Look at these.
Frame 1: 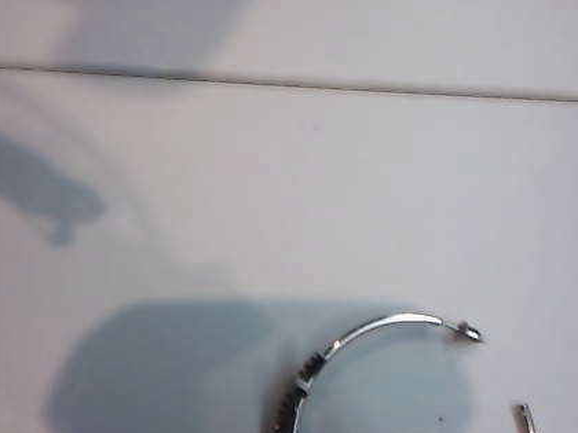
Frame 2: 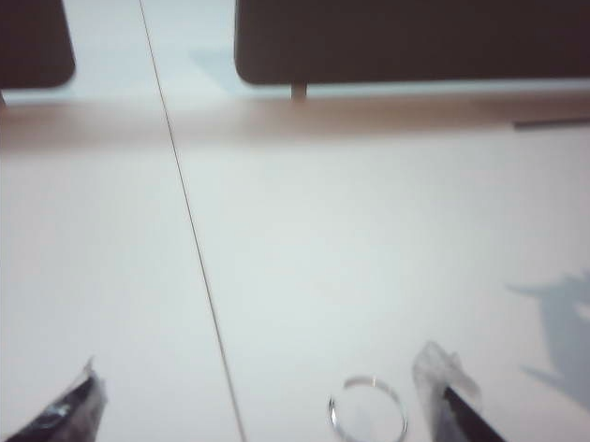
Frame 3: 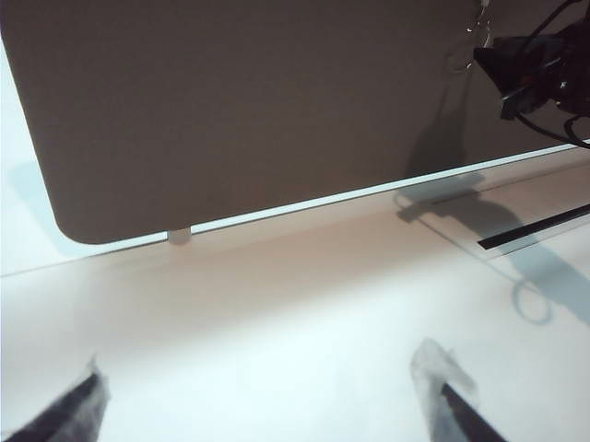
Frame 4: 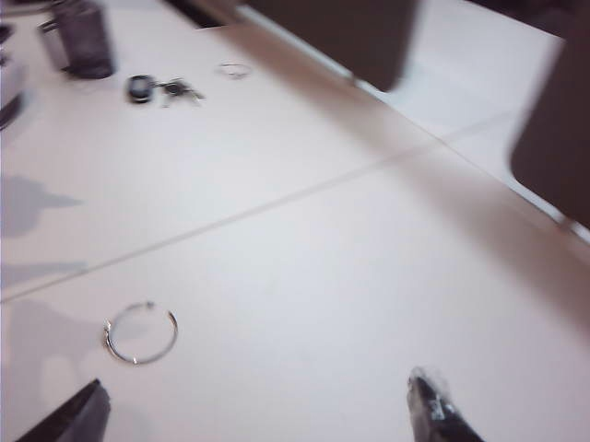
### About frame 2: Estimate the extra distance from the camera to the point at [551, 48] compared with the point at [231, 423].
Depth-wise, the point at [551, 48] exceeds the point at [231, 423] by 0.447 m.

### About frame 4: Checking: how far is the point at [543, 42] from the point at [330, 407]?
The distance of the point at [543, 42] from the point at [330, 407] is about 1.170 m.

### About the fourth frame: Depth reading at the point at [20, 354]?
The distance between the lens and the point at [20, 354] is 0.329 m.

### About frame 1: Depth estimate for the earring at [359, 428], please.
The estimated depth of the earring at [359, 428] from the camera is 0.128 m.

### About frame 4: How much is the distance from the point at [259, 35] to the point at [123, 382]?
distance from the point at [259, 35] to the point at [123, 382] is roughly 0.778 m

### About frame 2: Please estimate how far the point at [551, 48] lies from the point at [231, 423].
Measured point to point, the point at [551, 48] and the point at [231, 423] are 0.784 m apart.

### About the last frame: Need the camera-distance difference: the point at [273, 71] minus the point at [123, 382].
From the camera, the point at [273, 71] is more distant than the point at [123, 382] by 0.451 m.

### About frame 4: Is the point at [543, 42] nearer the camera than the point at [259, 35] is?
nope

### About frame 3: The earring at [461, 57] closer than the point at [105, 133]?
nope

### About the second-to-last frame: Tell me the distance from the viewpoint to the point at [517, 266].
The estimated depth of the point at [517, 266] from the camera is 0.476 m.

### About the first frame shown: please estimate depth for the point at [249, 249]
From the look of it, the point at [249, 249] is 0.139 m from the camera.

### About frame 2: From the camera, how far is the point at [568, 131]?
The distance from the camera to the point at [568, 131] comes out to 0.685 m.

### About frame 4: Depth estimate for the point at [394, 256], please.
The point at [394, 256] sits 0.461 m from the camera.

